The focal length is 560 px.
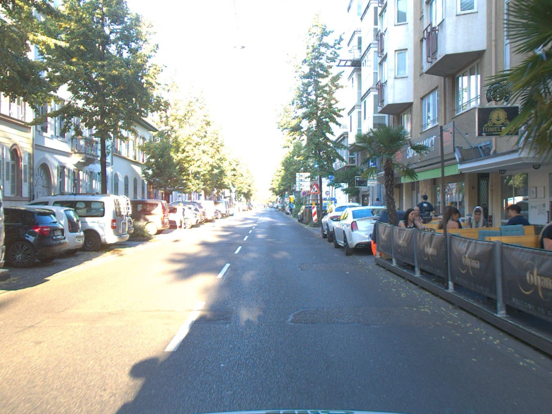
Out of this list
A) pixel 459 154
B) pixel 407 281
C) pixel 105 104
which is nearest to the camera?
pixel 407 281

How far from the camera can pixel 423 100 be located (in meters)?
28.1

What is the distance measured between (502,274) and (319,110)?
1331 inches

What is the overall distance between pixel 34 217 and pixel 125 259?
3343mm

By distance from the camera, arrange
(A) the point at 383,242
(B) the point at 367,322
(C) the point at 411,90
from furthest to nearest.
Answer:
(C) the point at 411,90 > (A) the point at 383,242 > (B) the point at 367,322

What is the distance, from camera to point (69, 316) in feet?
26.4

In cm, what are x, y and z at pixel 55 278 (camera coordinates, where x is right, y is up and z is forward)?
(-486, -150, 1236)

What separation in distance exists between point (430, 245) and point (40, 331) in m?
6.40

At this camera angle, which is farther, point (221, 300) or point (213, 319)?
point (221, 300)

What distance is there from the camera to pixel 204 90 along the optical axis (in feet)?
168

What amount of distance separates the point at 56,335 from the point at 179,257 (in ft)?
32.9

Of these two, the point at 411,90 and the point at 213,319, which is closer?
the point at 213,319

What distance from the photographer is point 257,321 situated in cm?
749

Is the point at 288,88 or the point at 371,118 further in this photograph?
the point at 288,88

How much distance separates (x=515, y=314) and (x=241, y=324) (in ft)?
11.3

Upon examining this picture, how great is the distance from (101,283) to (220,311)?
4.06m

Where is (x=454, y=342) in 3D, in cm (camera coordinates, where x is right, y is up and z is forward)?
(201, -146, 629)

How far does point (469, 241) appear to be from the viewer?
8035 mm

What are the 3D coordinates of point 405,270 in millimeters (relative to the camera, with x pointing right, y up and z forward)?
(2741, -1279, 11782)

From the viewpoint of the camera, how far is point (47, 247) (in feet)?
45.6

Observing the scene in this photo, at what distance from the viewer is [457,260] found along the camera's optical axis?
28.0 feet

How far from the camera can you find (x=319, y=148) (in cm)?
3819

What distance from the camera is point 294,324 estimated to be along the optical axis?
7.25m
